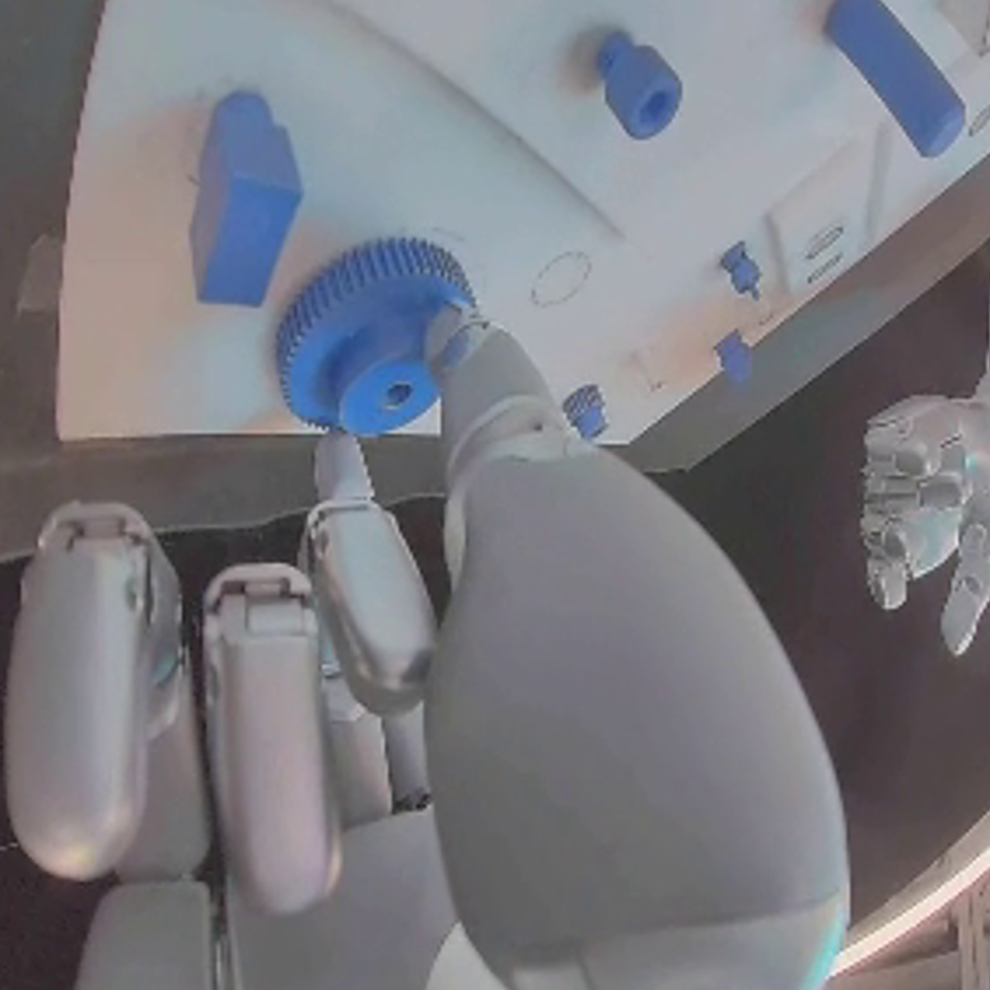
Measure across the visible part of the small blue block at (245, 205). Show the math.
True span ≈ 3.2 cm
Endpoints: (233, 306), (260, 94)
Span in pixels = sqrt((260 - 233)^2 + (306 - 94)^2) = 214 px
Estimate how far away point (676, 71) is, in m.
0.08
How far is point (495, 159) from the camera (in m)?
0.10
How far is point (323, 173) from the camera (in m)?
0.09
